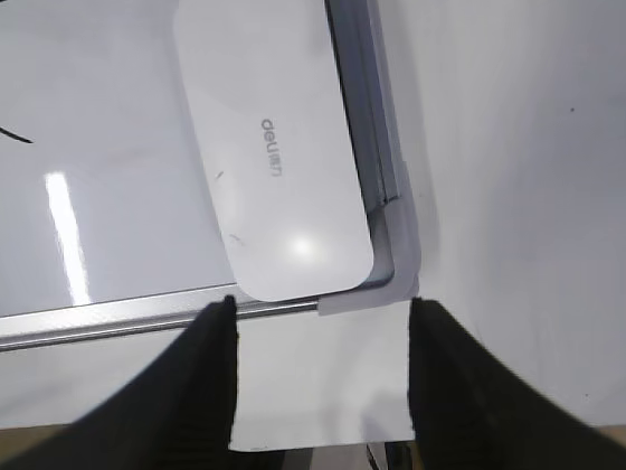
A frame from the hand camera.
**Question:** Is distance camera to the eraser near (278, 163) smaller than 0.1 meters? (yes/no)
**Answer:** No.

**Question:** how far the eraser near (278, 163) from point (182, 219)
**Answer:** About 0.072 meters.

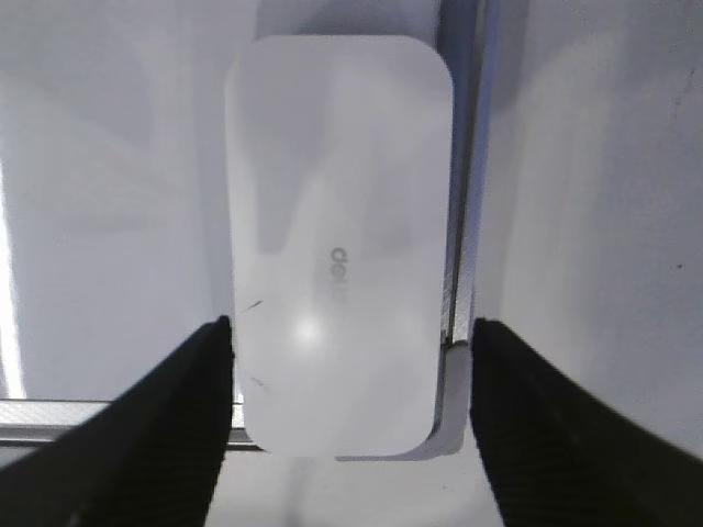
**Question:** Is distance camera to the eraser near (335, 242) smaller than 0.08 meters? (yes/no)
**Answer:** No.

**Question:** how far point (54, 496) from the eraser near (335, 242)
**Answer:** About 0.099 meters.

